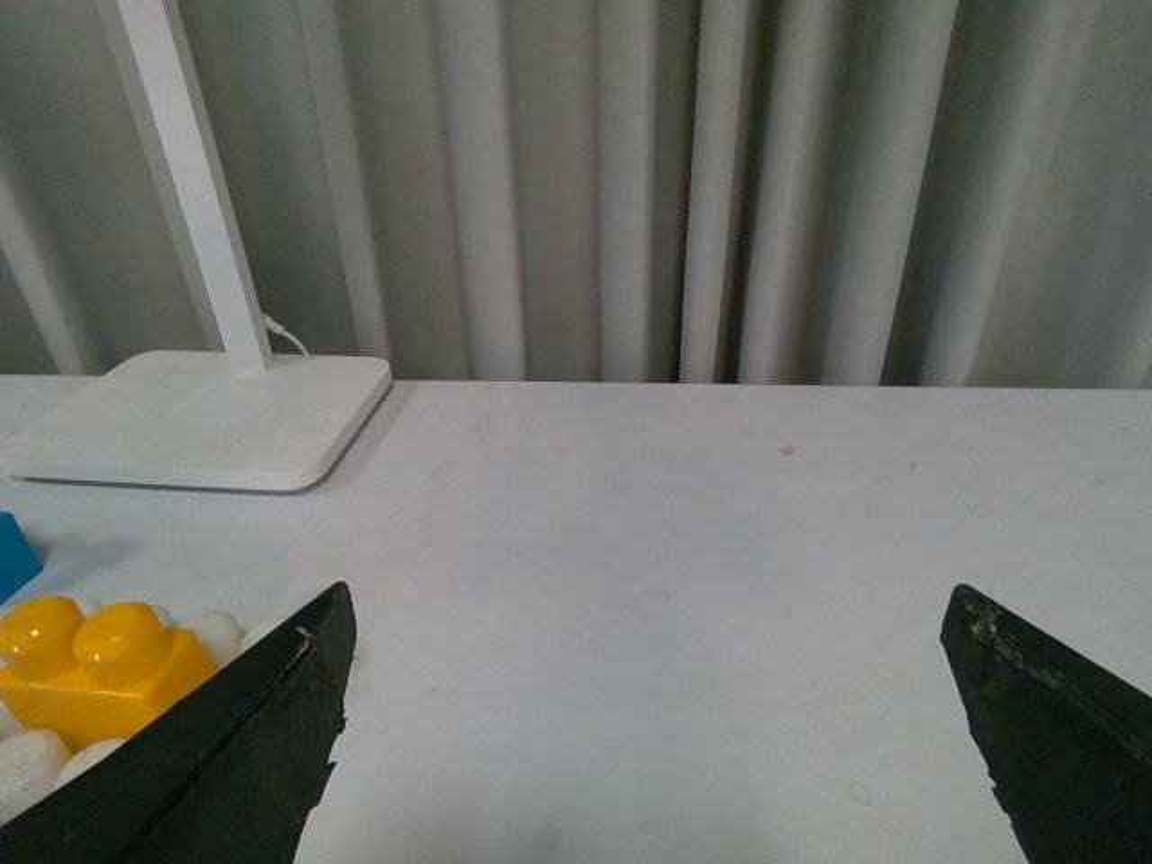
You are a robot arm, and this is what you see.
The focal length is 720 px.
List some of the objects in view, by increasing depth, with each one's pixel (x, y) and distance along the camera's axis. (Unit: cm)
yellow toy brick: [108, 674]; 23.1 cm
blue toy block: [20, 564]; 36.2 cm
white desk lamp: [243, 416]; 47.8 cm
gray curtain: [751, 191]; 51.2 cm

